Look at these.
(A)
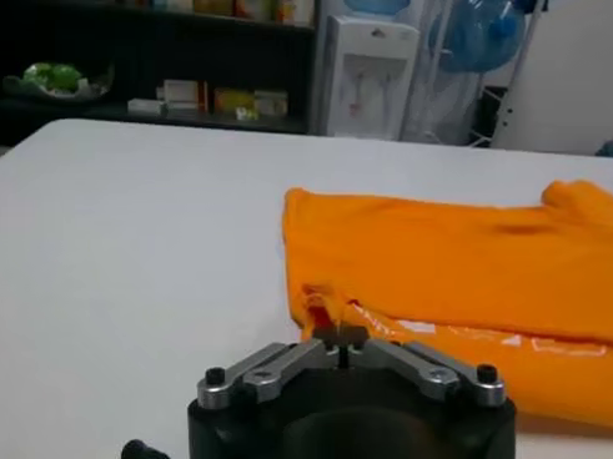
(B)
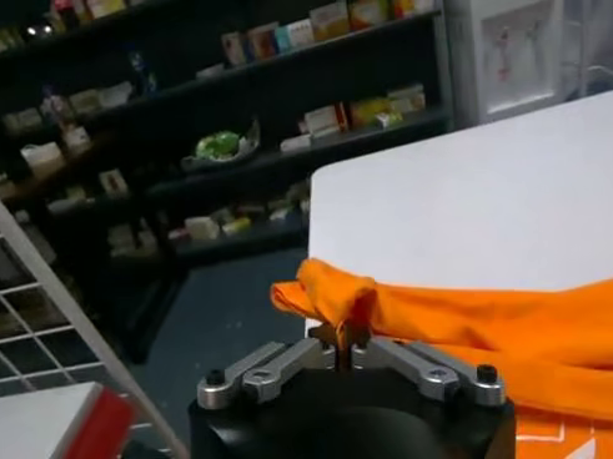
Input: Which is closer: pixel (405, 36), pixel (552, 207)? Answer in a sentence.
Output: Pixel (552, 207) is in front.
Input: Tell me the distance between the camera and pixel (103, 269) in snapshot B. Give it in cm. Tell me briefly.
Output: Depth: 220 cm.
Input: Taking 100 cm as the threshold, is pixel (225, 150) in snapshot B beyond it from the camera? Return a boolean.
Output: True
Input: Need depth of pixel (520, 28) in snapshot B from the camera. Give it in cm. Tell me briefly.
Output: 137 cm or so.
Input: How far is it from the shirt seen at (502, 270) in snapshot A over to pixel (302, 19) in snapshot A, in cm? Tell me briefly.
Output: About 138 cm, straight-line.
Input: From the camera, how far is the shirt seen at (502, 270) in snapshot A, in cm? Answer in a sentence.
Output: It's roughly 37 cm from the lens.
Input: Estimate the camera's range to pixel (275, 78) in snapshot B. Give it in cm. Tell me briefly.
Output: Estimated at 182 cm.
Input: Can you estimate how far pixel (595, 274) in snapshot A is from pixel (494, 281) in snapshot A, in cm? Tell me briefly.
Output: Roughly 11 cm in a straight line.
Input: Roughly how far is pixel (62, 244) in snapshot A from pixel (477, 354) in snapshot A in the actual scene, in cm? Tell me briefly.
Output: Looks like 34 cm.
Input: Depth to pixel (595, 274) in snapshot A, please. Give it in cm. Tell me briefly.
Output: 38 cm, roughly.
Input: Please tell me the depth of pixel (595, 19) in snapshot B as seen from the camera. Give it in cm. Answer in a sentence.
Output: I'd say 166 cm.
